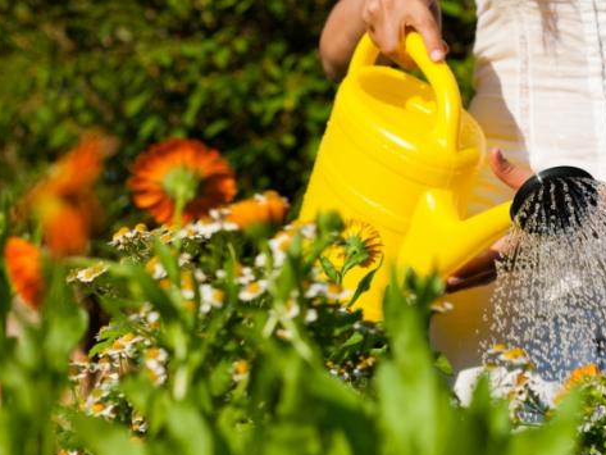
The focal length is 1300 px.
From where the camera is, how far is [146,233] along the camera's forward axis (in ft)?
4.62

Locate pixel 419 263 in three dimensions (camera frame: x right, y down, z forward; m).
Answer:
(0.14, 0.04, 1.57)

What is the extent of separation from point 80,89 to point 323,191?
3.35 meters

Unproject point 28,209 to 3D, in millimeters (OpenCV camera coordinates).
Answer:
(-182, -12, 875)

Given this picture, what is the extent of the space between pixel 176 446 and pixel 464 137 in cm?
101

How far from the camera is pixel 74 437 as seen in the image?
123cm

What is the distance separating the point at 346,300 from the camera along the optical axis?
1.26 m

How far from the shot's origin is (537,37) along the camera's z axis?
71.8 inches

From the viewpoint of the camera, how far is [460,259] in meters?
1.55

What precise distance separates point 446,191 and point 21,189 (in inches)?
27.8

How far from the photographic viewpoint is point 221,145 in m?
4.63

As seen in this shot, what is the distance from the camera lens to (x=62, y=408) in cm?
115

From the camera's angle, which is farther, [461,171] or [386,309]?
[461,171]

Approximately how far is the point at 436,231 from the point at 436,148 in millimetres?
103

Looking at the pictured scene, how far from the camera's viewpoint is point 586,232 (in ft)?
5.12

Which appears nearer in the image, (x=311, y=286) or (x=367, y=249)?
(x=311, y=286)

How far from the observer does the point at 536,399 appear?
4.09 ft

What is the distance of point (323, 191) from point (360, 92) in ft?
0.46

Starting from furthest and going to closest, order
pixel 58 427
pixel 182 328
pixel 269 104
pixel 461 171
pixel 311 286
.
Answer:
pixel 269 104
pixel 461 171
pixel 58 427
pixel 311 286
pixel 182 328

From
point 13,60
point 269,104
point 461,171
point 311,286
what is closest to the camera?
point 311,286

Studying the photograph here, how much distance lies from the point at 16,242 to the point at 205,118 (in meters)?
3.71

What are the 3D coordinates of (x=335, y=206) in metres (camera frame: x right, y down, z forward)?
(0.04, -0.03, 1.67)

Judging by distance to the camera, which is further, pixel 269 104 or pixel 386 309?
pixel 269 104
